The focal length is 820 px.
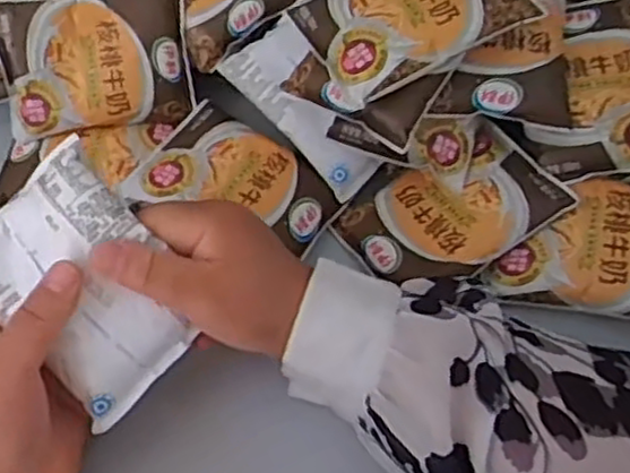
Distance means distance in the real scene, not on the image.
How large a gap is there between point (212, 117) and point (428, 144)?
0.160 metres

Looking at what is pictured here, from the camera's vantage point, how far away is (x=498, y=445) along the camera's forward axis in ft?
1.332

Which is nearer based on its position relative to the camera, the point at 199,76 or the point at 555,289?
the point at 555,289

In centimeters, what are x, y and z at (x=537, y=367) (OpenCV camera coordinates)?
(11.2, 6.5, 41.5)

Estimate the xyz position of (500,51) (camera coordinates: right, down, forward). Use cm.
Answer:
(11.8, -11.7, 51.4)

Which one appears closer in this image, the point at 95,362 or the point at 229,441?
the point at 95,362

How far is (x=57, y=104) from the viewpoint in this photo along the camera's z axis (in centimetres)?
55.6

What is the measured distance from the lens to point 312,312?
0.425 m

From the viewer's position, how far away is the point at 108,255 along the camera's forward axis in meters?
0.403

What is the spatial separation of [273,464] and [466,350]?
13.1cm

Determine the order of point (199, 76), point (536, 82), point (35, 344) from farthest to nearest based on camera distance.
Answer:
point (199, 76)
point (536, 82)
point (35, 344)

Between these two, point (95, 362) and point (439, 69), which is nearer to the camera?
point (95, 362)

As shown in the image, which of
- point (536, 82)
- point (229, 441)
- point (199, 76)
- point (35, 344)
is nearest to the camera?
point (35, 344)

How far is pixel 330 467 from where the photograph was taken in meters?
0.454

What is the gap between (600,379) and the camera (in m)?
0.408

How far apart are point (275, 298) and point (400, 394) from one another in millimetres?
79

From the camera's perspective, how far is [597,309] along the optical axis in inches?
19.33

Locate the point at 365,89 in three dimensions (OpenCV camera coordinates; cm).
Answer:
(3.0, -8.6, 47.5)

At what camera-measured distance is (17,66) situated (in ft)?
1.791

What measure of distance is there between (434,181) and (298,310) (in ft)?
0.518

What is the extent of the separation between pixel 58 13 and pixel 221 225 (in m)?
0.232

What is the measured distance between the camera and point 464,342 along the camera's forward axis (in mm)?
411

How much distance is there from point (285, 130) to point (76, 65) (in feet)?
0.496
